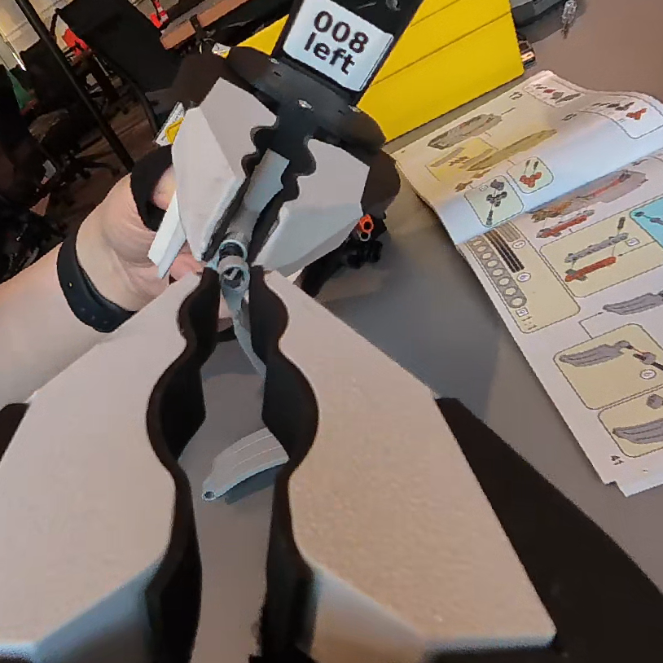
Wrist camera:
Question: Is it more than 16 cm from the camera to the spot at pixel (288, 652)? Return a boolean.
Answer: True

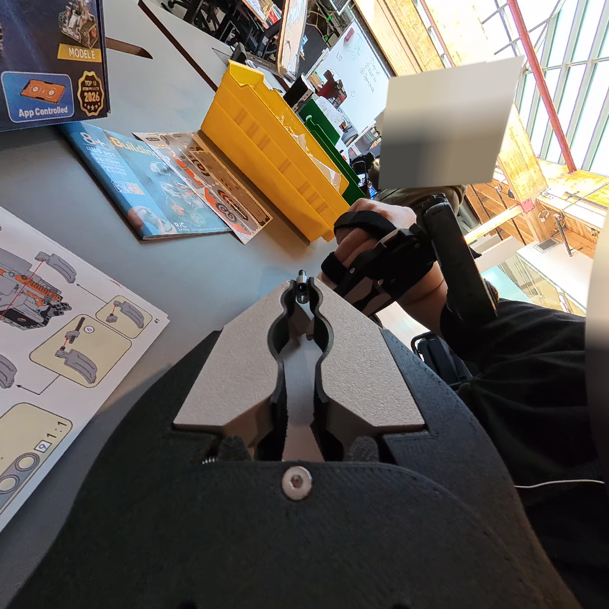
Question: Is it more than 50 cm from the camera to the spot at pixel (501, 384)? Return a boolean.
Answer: False

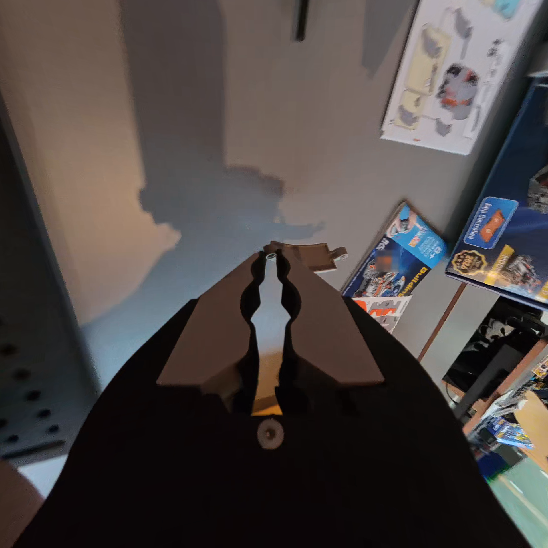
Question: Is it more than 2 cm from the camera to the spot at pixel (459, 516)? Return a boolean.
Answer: True

